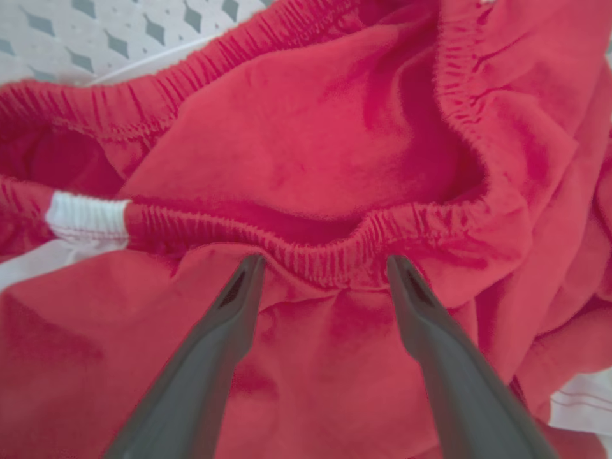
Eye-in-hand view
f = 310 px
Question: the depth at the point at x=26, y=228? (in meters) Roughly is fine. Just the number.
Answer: 0.10

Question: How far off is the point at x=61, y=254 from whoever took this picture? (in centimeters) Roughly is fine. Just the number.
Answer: 10

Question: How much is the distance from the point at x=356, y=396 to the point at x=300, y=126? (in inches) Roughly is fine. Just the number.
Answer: 4

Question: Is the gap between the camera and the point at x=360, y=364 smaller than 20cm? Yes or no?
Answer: Yes.

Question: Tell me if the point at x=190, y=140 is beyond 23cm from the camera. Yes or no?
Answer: No.

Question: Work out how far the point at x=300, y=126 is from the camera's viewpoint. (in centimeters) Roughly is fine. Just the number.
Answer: 10

